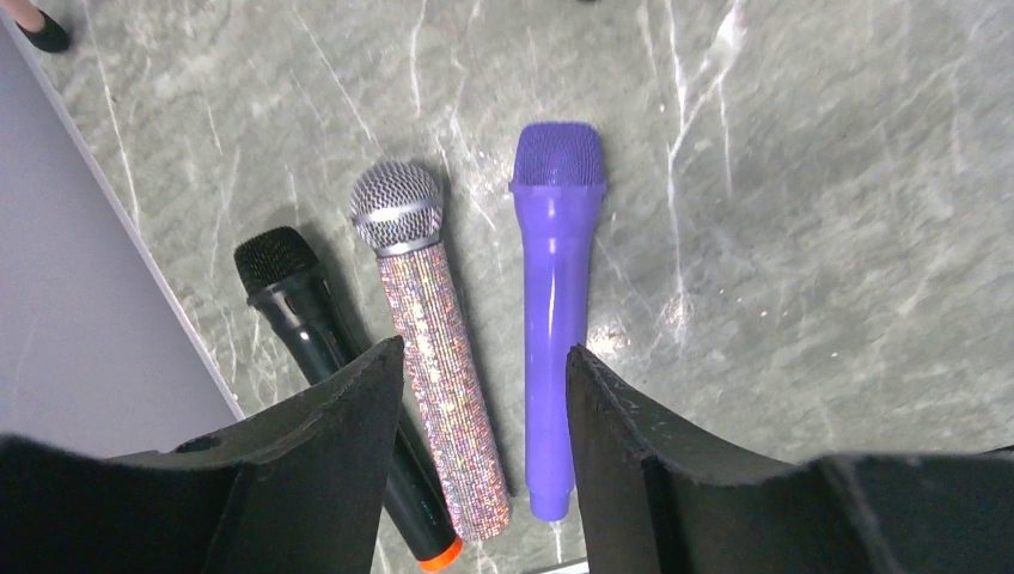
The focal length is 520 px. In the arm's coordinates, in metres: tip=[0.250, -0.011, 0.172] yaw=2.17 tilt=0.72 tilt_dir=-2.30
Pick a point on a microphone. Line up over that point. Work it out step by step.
Microphone: pixel (396, 194)
Spot straight below the gripper: (544, 278)
Error right in the picture ≈ -0.078 m
Error up in the picture ≈ 0.041 m
Picture right, in the arm's axes = (cos(yaw), sin(yaw)) = (cos(2.17), sin(2.17)) = (-0.564, 0.826)
Picture up, in the arm's axes = (-sin(yaw), cos(yaw)) = (-0.826, -0.564)
Move = error right * picture right + error up * picture up = -0.078 * (-0.564, 0.826) + 0.041 * (-0.826, -0.564) = (0.010, -0.088) m
Goal = tip + move = (0.250, -0.011) + (0.010, -0.088) = (0.260, -0.099) m
Length of the move = sqrt(0.010^2 + (-0.088)^2) = 0.089 m
Already lined up (within 0.02 m)? 0.089 >= 0.02, so no
